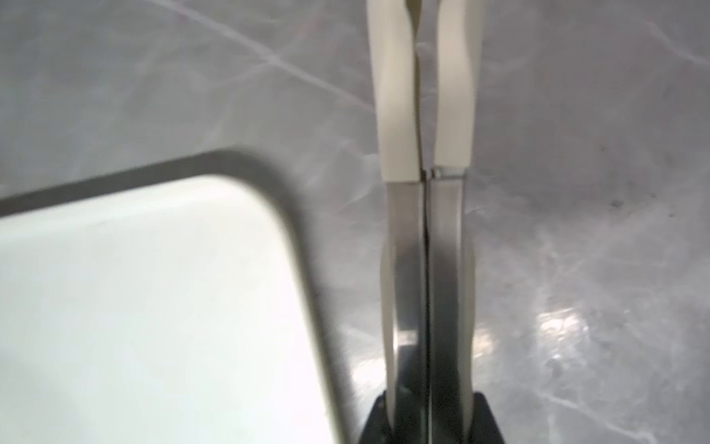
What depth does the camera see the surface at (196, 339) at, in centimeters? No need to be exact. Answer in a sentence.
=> The image puts the surface at (196, 339) at a depth of 20 centimeters.
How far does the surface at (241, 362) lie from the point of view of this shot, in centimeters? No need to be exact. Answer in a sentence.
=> The distance between the lens and the surface at (241, 362) is 19 centimeters.
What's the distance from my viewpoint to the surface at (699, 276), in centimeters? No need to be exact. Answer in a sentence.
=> Measured from the camera, the surface at (699, 276) is 12 centimeters away.
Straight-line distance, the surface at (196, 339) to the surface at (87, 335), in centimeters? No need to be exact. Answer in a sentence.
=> In the real scene, the surface at (196, 339) and the surface at (87, 335) are separated by 6 centimeters, point to point.
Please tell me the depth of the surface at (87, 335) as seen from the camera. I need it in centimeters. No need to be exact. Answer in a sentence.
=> Along the camera's viewing axis, the surface at (87, 335) is 22 centimeters out.
